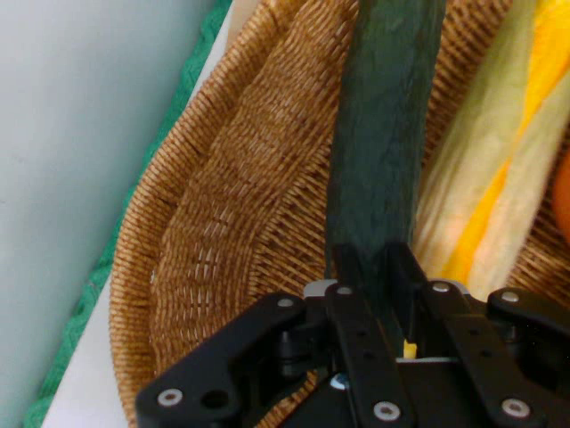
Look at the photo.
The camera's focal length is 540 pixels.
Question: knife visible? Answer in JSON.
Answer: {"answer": false}

Question: Where in the image do you see the cucumber, and how far from the camera (in cm)? Answer in JSON.
Answer: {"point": [384, 134], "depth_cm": 19.4}

